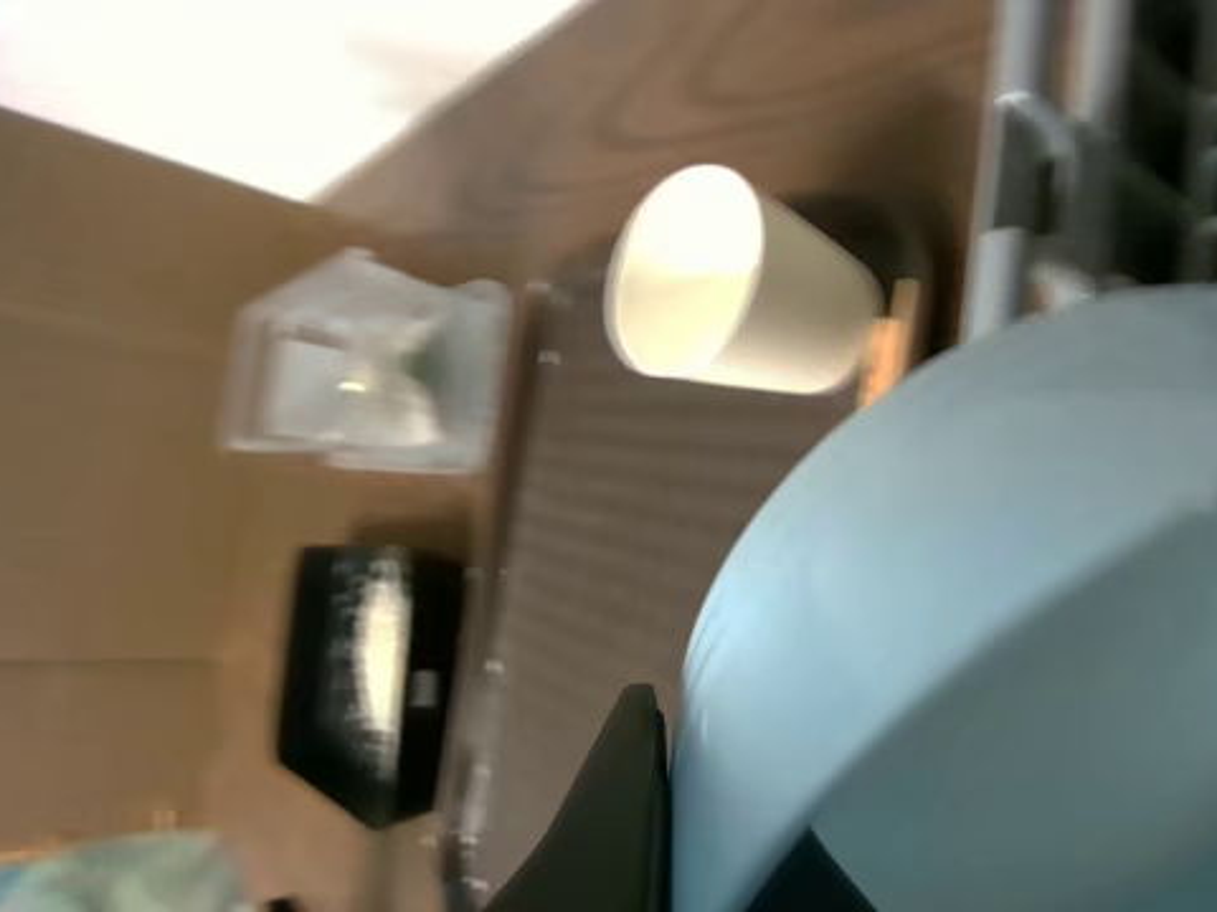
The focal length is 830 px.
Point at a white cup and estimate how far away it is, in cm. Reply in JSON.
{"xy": [746, 302], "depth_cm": 26.1}
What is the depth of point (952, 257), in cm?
30.5
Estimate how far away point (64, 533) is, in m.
0.938
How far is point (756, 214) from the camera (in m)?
0.265
